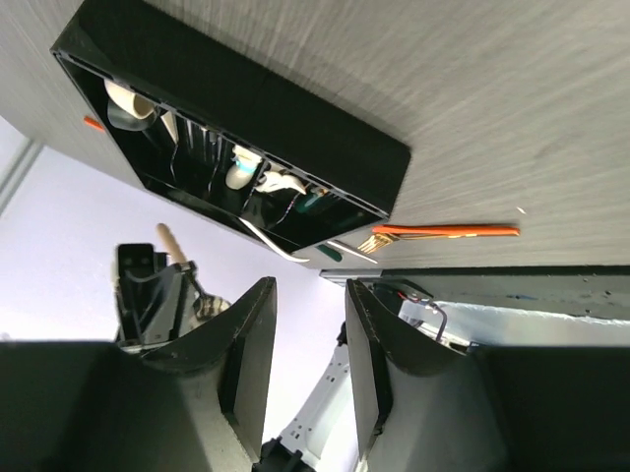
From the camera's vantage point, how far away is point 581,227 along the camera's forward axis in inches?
10.40

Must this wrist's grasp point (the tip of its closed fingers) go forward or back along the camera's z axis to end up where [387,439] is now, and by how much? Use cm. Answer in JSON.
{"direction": "back", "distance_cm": 8.3}

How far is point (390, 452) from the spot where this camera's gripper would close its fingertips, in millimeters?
84

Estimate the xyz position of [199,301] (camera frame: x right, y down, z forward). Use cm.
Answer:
(-10.4, 5.8, 34.1)

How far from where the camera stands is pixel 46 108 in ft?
1.732

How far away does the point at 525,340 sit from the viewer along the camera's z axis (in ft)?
2.322

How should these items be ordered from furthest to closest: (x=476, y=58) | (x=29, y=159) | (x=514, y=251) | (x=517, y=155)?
(x=29, y=159) → (x=514, y=251) → (x=517, y=155) → (x=476, y=58)

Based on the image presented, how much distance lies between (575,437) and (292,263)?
0.983m

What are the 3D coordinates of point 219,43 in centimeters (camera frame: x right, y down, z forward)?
(-5.8, -11.4, 22.7)

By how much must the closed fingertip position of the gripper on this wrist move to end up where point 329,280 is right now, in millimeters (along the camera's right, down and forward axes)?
(37, 102, 881)

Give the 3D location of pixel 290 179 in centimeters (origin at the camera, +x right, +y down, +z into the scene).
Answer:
(-2.2, -4.9, 33.8)

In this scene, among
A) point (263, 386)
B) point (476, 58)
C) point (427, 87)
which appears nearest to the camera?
point (263, 386)

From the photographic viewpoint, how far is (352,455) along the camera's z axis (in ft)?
3.308

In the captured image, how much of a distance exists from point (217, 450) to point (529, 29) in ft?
0.561

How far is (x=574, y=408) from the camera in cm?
3.1

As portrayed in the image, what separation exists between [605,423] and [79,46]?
25.2 centimetres

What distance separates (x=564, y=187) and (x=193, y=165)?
366mm

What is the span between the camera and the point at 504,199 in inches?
10.62

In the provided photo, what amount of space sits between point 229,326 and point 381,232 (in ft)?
1.204

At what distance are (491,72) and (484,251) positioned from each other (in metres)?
0.243

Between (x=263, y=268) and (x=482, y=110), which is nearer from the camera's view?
(x=482, y=110)

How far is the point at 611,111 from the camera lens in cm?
16.4

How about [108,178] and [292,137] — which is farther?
[108,178]

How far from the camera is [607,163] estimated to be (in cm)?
19.6

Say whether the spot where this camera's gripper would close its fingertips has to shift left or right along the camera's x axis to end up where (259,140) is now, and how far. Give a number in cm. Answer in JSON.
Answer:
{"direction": "left", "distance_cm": 3.0}

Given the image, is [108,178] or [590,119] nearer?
[590,119]

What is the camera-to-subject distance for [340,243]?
1.908 ft
